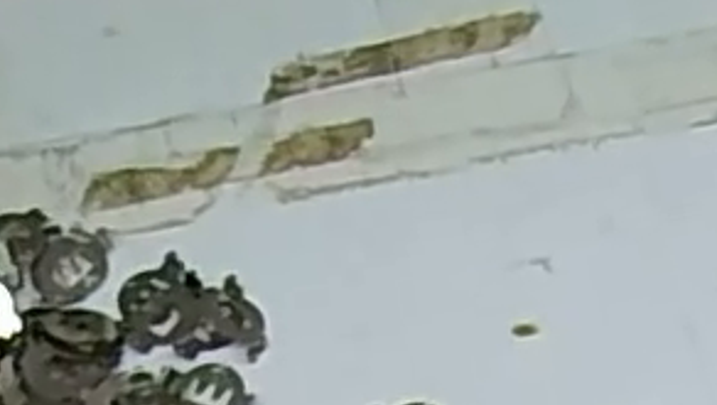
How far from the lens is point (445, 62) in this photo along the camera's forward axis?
39.8cm

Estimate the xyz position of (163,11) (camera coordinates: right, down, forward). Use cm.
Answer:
(-5.7, -5.6, 41.8)

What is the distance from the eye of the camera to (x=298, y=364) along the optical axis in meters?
0.347

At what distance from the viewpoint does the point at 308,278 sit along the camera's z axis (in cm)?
36.0

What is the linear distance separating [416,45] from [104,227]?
0.101 metres

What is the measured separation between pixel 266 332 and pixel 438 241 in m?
0.050

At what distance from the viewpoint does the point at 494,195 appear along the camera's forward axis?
0.371m

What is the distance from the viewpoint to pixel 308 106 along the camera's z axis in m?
0.393

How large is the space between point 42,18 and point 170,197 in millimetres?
78

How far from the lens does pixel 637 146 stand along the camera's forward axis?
378 mm

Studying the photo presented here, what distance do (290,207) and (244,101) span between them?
0.039 metres

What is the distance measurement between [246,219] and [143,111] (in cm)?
4.8

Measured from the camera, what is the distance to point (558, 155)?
1.237 feet

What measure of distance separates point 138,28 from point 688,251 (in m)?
0.172

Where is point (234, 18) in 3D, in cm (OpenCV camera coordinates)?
(-3.6, -5.4, 41.3)

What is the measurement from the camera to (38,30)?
1.365ft

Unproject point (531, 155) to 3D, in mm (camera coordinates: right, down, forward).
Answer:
(47, -13, 378)

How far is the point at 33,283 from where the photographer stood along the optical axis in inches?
14.22
